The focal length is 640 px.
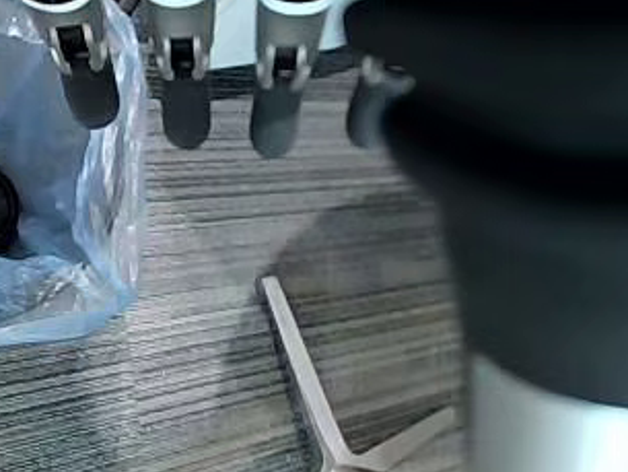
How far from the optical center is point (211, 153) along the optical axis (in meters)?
0.70

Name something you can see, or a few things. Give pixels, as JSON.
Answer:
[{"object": "lined bin", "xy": [54, 299]}]

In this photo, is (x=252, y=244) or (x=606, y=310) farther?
(x=252, y=244)

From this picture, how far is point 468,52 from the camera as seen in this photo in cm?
6.6

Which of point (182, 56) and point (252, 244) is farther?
point (252, 244)

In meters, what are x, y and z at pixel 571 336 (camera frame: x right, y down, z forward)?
(0.027, 0.010, 0.068)

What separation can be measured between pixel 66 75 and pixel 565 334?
0.437 feet

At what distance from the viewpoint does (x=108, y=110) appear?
0.583 ft

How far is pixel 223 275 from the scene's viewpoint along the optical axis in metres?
0.69

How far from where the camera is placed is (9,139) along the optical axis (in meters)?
0.52

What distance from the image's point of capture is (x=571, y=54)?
0.193 ft

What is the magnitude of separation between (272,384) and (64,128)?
371mm

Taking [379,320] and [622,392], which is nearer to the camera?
[622,392]

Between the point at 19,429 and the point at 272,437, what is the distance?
262mm

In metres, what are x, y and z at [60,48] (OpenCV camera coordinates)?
(-0.057, -0.043, 0.144)

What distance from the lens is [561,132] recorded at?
0.06 m

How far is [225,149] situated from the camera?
2.330 feet

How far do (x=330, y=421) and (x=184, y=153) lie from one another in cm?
32.6
